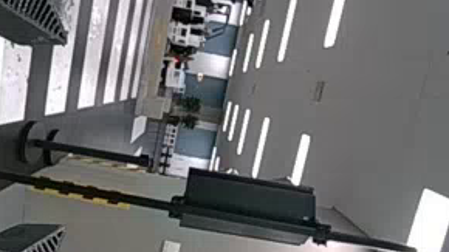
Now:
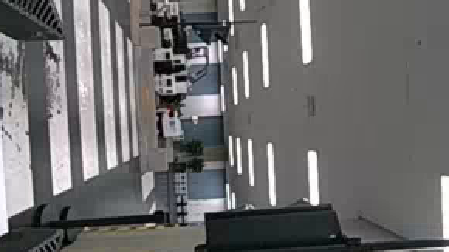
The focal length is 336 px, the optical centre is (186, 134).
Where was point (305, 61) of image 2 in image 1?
[326, 44]
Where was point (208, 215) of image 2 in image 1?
[192, 170]
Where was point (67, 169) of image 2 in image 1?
[63, 92]
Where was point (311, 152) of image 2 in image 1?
[305, 136]
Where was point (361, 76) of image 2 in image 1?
[378, 73]
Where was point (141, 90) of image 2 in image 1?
[154, 33]
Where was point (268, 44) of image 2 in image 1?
[293, 18]
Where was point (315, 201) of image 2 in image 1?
[296, 183]
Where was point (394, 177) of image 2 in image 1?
[378, 178]
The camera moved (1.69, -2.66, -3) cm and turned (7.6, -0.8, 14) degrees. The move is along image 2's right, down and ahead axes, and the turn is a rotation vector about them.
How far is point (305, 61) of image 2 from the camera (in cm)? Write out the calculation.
Match in image 1: (326, 44)
Lens distortion: small
Without the rotation = (326, 44) rotated by (-7.6, 0.8, -14) degrees = (307, 59)
Shift in x = 307 − 305 = 2 px, too small to triangulate
Estimated depth ≈ 454.3 cm
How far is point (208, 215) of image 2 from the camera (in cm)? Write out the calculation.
Match in image 1: (192, 170)
Lens distortion: small
Without the rotation = (192, 170) rotated by (-7.6, 0.8, -14) degrees = (211, 212)
Shift in x = 211 − 208 = 3 px, too small to triangulate
Estimated depth ≈ 184.0 cm
